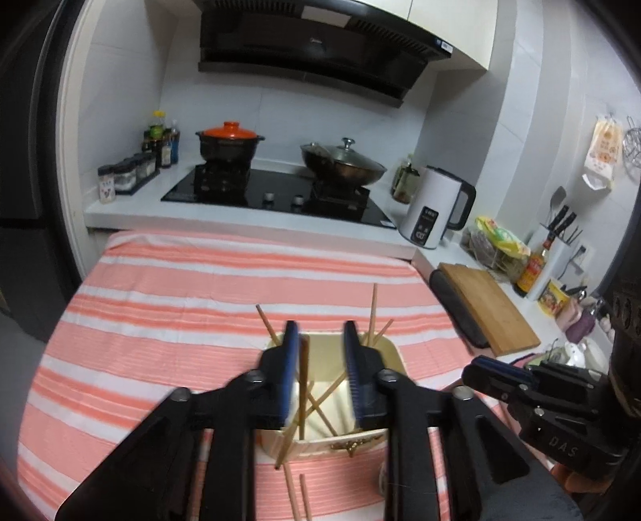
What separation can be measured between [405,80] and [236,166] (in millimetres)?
765

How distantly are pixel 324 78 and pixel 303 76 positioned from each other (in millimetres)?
92

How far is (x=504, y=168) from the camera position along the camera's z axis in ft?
2.267

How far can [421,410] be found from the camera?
6.8cm

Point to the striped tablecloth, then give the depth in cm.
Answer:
(160,304), 39.1 cm

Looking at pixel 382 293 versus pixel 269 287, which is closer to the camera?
pixel 269 287

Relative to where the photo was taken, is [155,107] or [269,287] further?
[155,107]

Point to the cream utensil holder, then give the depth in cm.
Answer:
(390, 352), 29.0 cm

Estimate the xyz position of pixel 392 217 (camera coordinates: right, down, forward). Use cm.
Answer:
(28.1, -18.1, 89.2)

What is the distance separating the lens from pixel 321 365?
0.990 feet

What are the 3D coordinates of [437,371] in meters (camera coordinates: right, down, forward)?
(0.230, 0.206, 0.408)

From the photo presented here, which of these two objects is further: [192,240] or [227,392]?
[192,240]

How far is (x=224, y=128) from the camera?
0.696 meters

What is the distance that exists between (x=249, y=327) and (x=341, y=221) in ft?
1.477

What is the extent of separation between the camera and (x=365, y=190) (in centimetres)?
86.8

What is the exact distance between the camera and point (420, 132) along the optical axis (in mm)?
1053

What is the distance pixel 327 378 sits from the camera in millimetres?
320

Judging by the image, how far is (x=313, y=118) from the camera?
97.1cm

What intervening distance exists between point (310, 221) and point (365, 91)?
2.435 ft
